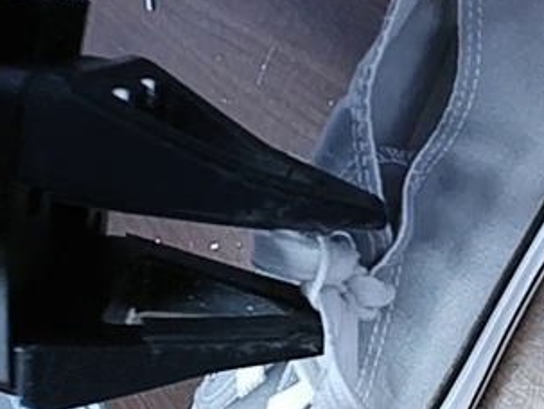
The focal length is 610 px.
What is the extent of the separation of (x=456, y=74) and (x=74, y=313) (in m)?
0.109

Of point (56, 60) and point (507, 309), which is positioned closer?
point (56, 60)

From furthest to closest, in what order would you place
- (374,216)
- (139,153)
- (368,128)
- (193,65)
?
(193,65) > (368,128) > (374,216) > (139,153)

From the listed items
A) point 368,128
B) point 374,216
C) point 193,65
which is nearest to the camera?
point 374,216

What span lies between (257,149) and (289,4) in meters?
0.143

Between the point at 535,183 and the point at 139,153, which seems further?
the point at 535,183

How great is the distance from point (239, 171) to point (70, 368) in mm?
57

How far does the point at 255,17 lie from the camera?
0.279 m

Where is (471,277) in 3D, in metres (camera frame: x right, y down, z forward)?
(0.054, 0.021, 0.162)

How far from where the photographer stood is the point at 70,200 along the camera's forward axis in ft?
0.372

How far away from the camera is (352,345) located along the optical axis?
0.563 feet

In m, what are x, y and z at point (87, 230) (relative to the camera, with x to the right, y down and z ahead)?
(-0.051, 0.008, 0.164)

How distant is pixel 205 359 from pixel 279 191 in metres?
0.042

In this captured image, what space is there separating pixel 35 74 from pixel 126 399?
283 mm

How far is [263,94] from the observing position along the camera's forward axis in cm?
27.2

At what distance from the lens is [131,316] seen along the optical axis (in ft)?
0.463

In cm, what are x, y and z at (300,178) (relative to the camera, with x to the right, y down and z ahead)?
(0.6, -0.6, 13.4)

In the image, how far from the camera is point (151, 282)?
0.536ft

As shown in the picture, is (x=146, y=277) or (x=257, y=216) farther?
(x=146, y=277)

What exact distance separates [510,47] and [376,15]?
9.6 centimetres

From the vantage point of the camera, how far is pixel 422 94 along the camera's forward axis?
0.154m

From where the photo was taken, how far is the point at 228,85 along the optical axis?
0.951 ft

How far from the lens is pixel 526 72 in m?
0.140
